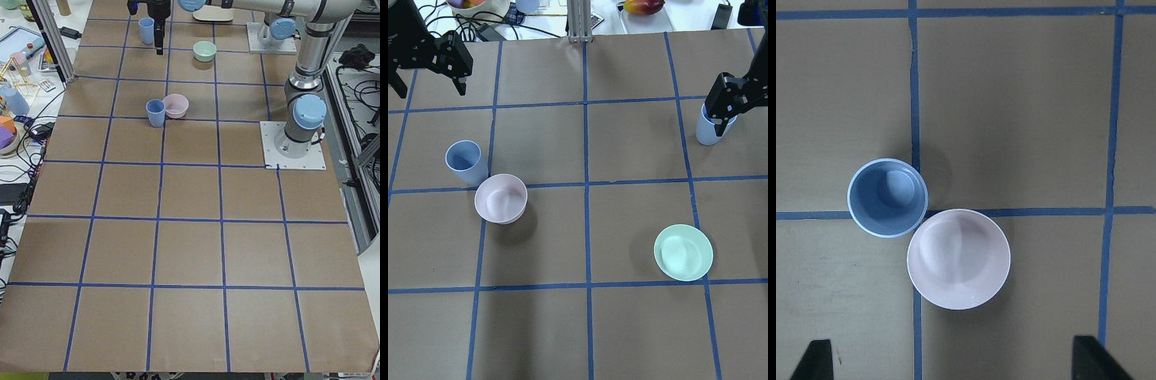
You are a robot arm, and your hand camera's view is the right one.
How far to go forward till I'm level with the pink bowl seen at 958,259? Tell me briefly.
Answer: Around 332 millimetres to go.
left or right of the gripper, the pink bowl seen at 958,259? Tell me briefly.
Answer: For the pink bowl seen at 958,259, it's right.
